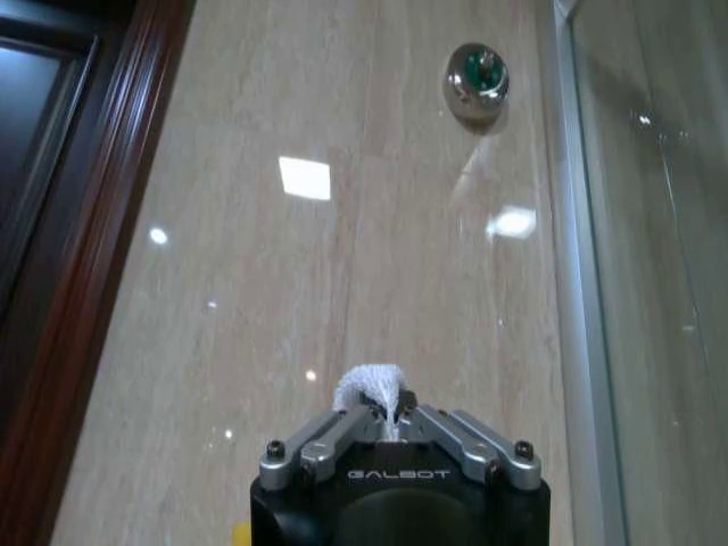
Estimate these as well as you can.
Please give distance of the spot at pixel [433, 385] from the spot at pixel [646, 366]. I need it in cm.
24.6
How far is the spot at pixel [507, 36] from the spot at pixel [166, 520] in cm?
64.6
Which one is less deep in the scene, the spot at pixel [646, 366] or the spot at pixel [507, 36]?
spot at pixel [646, 366]
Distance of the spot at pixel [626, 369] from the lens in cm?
41.8
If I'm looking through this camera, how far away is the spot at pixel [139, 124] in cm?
42.3
